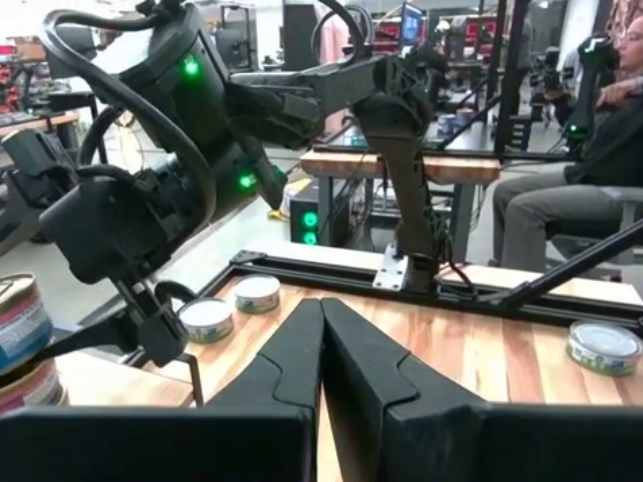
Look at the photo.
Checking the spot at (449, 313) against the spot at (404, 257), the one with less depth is the spot at (449, 313).
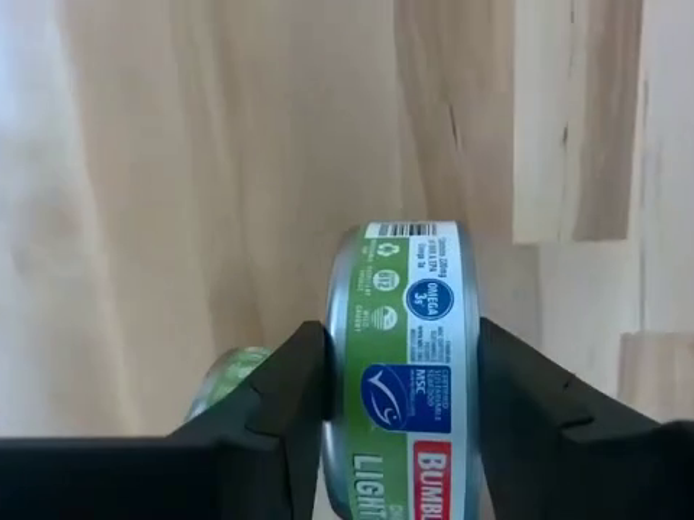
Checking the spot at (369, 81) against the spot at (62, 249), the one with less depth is the spot at (369, 81).
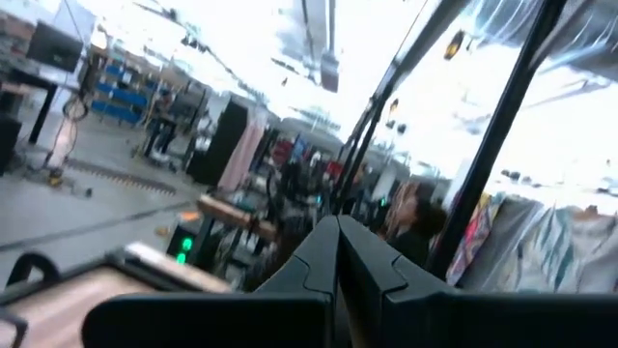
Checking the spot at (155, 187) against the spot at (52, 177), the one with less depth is the spot at (52, 177).
